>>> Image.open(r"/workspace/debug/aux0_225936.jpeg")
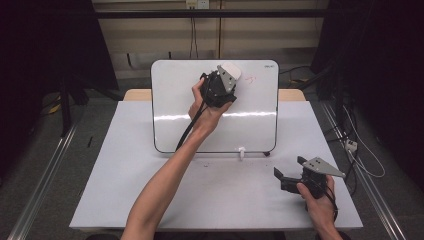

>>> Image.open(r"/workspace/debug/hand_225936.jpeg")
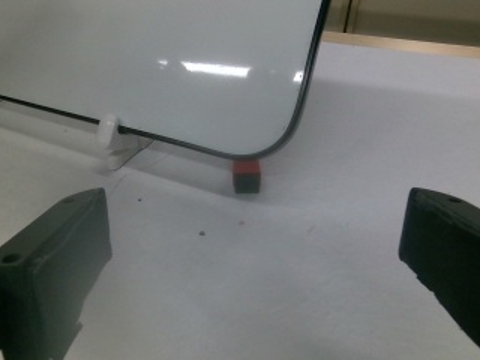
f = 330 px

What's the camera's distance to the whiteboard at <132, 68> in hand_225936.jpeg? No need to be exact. 19 centimetres
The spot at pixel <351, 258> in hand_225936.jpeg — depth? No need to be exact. 16 centimetres
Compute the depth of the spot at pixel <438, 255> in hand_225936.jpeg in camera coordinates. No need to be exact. 8 centimetres
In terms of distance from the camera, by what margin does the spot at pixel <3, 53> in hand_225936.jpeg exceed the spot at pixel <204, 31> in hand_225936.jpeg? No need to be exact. 5 centimetres
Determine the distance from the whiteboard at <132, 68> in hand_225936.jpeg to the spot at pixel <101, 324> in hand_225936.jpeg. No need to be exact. 14 centimetres
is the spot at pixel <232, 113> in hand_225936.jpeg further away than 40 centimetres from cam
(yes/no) no
